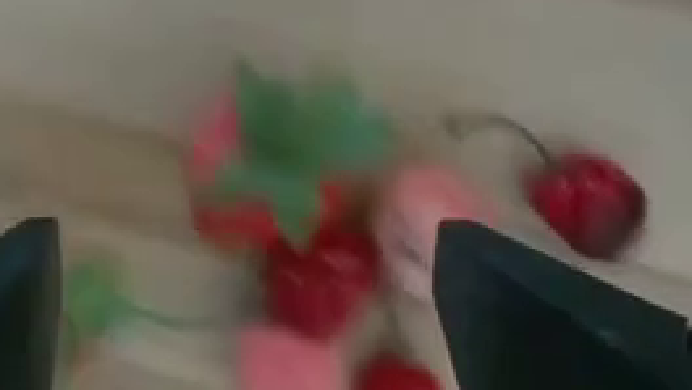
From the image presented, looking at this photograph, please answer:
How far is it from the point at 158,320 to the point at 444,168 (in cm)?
7.4

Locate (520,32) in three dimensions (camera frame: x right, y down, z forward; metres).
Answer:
(0.036, -0.035, 0.189)

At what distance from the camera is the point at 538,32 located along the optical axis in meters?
0.189

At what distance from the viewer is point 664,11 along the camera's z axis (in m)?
0.191

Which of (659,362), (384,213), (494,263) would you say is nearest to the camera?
(659,362)

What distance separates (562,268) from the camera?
3.81 inches

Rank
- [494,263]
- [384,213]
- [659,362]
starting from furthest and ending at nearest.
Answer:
[384,213]
[494,263]
[659,362]

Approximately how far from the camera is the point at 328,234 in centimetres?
18.0

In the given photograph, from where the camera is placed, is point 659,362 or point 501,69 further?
point 501,69

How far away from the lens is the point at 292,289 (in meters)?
0.182

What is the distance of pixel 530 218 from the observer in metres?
0.201

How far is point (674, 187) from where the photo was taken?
20.2 cm

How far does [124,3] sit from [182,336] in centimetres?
7.8

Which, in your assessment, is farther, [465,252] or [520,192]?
[520,192]

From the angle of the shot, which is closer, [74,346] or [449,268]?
[449,268]

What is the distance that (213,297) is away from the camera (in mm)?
198

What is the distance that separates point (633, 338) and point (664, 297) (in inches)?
5.43

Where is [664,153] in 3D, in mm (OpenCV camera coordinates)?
(68, -10, 200)

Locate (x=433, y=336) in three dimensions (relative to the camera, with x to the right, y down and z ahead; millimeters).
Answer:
(19, 32, 206)

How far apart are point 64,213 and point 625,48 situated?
0.128 meters

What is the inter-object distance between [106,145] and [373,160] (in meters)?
0.059

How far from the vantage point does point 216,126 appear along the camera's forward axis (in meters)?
0.179
